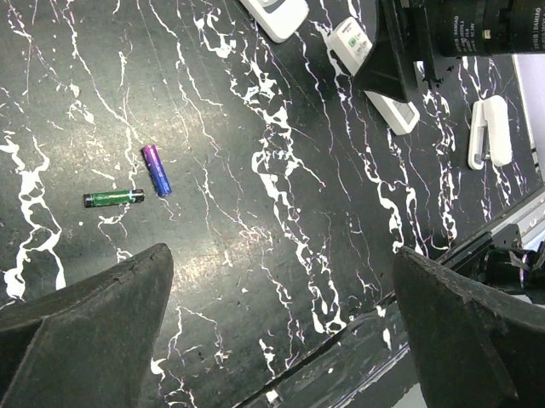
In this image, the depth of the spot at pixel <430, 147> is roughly 49 centimeters.
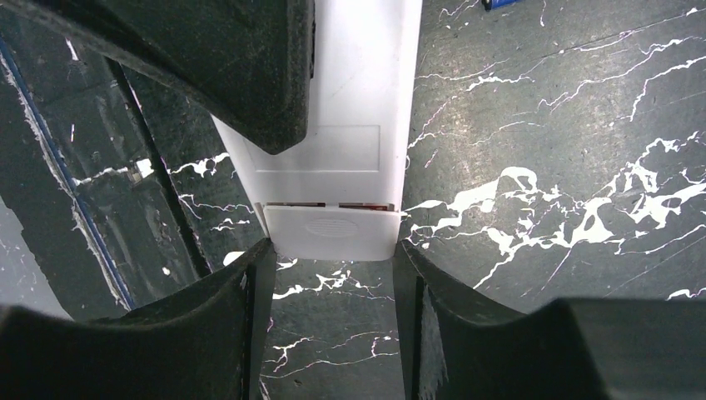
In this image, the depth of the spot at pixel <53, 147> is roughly 24 centimeters.
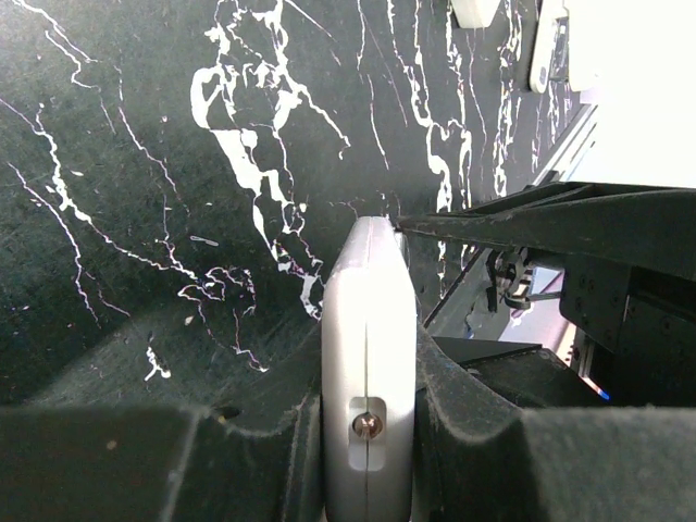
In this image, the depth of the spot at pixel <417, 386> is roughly 9 centimeters.
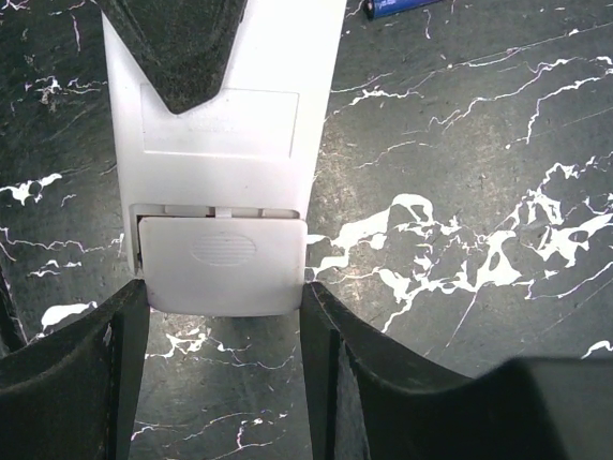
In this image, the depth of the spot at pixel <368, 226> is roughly 23 centimeters.
